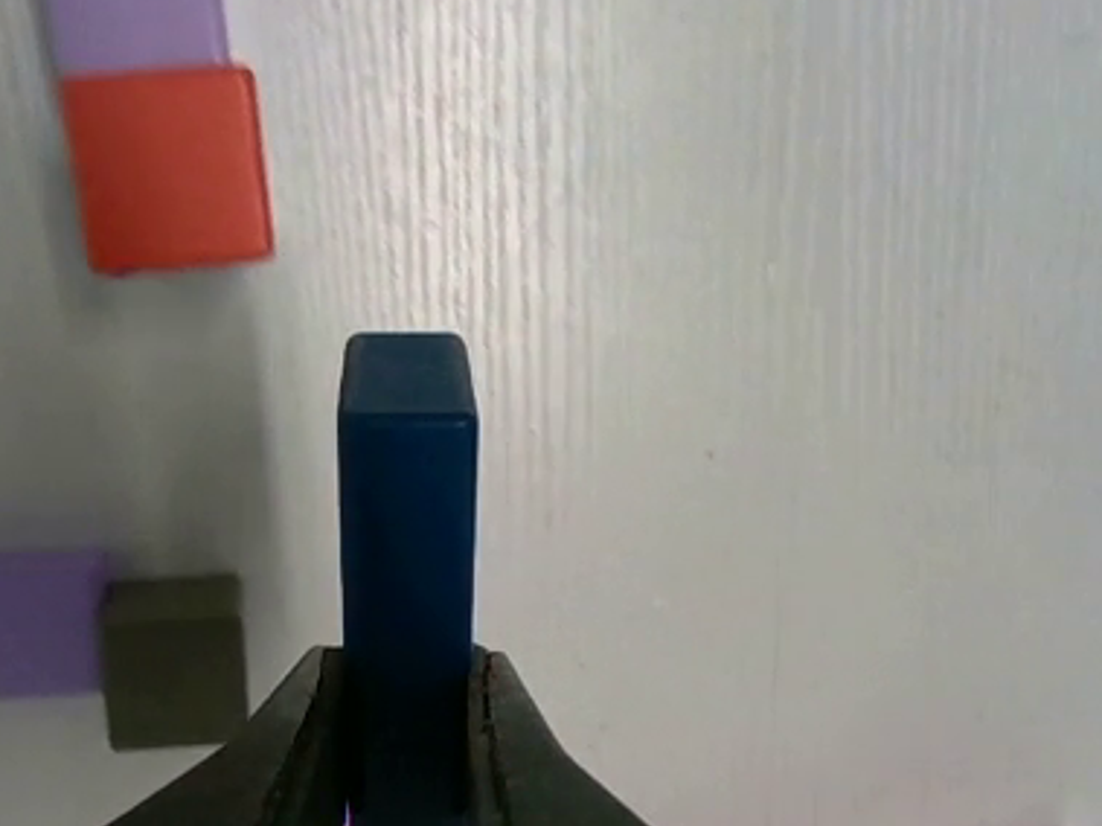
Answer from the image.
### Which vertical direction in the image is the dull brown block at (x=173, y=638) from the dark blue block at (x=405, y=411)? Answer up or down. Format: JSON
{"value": "down"}

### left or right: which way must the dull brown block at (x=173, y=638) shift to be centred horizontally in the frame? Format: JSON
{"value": "right"}

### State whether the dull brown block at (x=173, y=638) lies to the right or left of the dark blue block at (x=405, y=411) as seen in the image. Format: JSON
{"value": "left"}

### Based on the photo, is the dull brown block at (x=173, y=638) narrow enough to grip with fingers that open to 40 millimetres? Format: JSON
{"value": true}

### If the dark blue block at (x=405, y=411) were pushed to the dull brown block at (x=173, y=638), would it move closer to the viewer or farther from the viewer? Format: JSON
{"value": "farther"}

